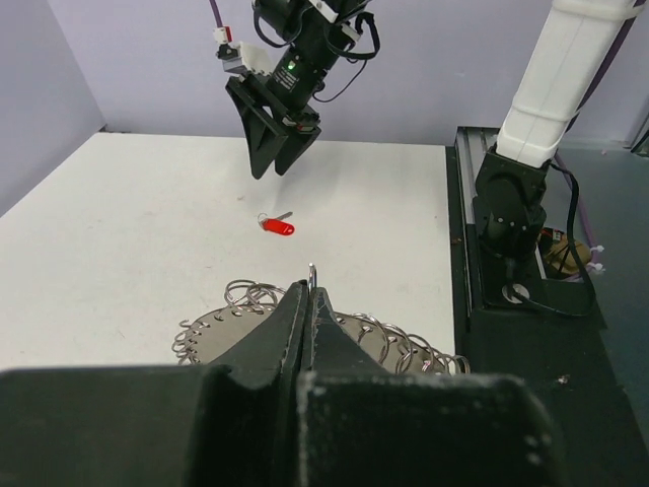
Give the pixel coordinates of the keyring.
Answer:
[218,329]

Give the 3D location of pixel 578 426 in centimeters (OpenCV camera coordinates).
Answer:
(23.2, 16.1, 35.7)

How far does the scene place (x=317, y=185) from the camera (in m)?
0.639

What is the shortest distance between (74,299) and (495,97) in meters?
0.714

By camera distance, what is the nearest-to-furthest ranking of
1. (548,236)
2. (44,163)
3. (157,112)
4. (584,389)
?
1. (584,389)
2. (548,236)
3. (44,163)
4. (157,112)

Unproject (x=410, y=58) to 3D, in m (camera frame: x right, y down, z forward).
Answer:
(0.146, -0.315, 0.659)

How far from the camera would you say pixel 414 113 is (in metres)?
0.725

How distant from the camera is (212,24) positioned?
676 mm

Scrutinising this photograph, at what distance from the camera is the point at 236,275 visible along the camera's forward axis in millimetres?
512

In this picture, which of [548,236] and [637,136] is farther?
[637,136]

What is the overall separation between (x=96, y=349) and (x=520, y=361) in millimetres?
460

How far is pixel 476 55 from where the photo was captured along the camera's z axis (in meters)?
0.638

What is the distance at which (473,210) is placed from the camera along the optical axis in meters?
0.568

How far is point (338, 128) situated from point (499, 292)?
457mm

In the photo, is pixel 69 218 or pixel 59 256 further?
pixel 69 218

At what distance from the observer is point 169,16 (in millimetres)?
677

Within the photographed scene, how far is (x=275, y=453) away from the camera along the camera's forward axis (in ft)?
0.197

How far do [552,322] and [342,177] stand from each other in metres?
0.366
